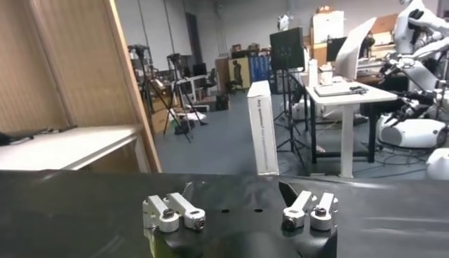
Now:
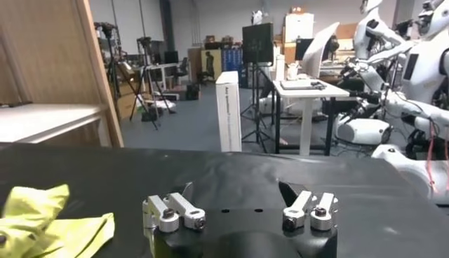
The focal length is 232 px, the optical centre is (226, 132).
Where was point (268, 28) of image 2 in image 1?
[297, 33]
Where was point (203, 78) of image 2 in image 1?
[231, 87]
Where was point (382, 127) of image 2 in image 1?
[437, 127]
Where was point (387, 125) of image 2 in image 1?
[443, 124]
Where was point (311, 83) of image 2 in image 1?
[351, 88]
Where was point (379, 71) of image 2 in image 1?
[428, 64]
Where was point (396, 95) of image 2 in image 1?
out of view
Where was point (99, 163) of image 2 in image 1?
[137, 191]
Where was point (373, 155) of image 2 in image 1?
[429, 162]
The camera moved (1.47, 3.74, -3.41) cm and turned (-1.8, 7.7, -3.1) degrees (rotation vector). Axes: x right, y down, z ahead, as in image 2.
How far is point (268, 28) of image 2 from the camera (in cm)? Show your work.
In image 1: (297, 33)
Lens distortion: small
Corrected for the turn = (297, 33) rotated by (1.8, -7.7, 3.1) degrees = (270, 31)
Disparity in y = 31 - 28 = 3 px, too small to triangulate
Depth by eye: about 196.9 cm
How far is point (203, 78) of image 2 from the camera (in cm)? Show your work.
In image 1: (231, 87)
Lens distortion: small
Corrected for the turn = (231, 87) rotated by (1.8, -7.7, 3.1) degrees = (202, 79)
Disparity in x = 202 - 203 = -1 px, too small to triangulate
Depth by eye: about 642.4 cm
